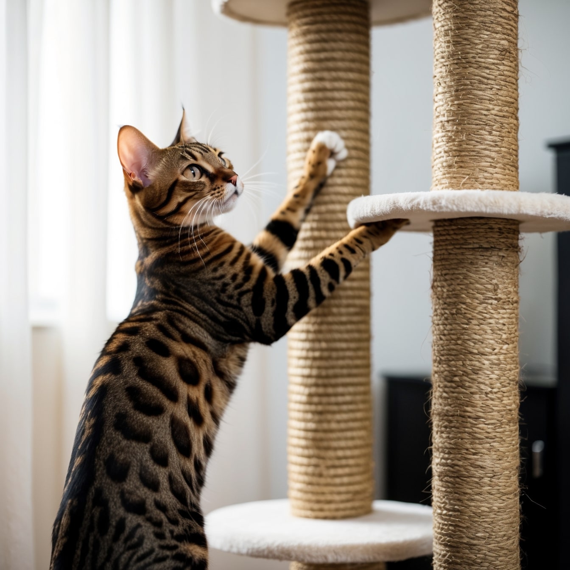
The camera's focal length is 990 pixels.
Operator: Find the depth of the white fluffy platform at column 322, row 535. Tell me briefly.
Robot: Its depth is about 107.0 cm.
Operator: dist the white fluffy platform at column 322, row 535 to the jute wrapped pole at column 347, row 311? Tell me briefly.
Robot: Estimated: 25.2 cm.
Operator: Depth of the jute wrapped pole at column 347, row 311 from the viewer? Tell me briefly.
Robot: About 114.5 cm from the camera.
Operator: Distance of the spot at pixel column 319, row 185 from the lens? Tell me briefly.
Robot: 114.9 cm from the camera.
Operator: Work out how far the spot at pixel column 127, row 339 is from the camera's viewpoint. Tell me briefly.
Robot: Roughly 96.8 cm from the viewpoint.
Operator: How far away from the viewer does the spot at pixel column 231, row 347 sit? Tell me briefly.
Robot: The camera is 103.2 cm from the spot at pixel column 231, row 347.
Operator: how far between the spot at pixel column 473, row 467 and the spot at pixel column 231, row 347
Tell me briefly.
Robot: My estimate is 27.2 cm.
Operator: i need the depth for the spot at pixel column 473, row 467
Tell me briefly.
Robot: Its depth is about 97.1 cm.
